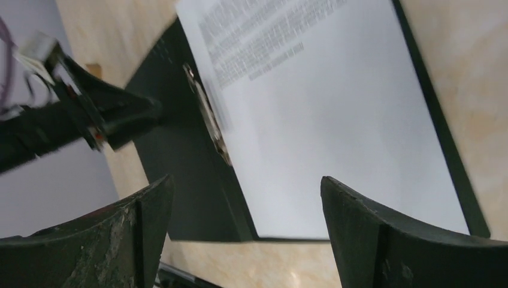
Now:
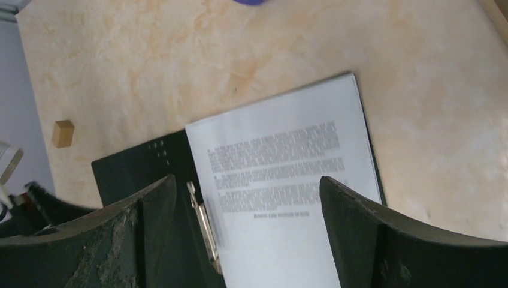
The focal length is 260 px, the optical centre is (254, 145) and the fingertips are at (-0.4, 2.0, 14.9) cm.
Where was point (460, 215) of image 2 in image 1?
out of view
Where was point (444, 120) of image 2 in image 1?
out of view
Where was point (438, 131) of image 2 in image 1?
out of view
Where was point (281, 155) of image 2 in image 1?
out of view
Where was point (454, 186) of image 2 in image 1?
out of view
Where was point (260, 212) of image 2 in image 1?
[255, 71]
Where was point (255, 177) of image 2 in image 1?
[244, 31]
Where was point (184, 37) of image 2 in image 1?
out of view
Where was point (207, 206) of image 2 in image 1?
[207, 90]
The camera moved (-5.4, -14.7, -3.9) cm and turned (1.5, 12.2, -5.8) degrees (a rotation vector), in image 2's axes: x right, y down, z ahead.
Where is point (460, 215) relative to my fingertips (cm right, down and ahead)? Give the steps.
In image 1: out of view, so can't triangulate
Estimated depth ≈ 20.0 cm
Right of the camera ≈ 16.2 cm
Down from the camera ≈ 5.5 cm
From the fingertips = (right, down, depth) - fingertips = (16.2, 5.5, 20.0) - (-0.4, 2.0, 14.9) = (16.6, 3.5, 5.1) cm
If I closed now, would that point be between the fingertips? no
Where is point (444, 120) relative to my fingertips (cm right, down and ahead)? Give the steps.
In image 1: out of view, so can't triangulate
Estimated depth ≈ 19.6 cm
Right of the camera ≈ 14.6 cm
Down from the camera ≈ -1.9 cm
From the fingertips = (right, down, depth) - fingertips = (14.6, -1.9, 19.6) - (-0.4, 2.0, 14.9) = (15.0, -3.9, 4.7) cm
If I closed now, would that point be between the fingertips? no
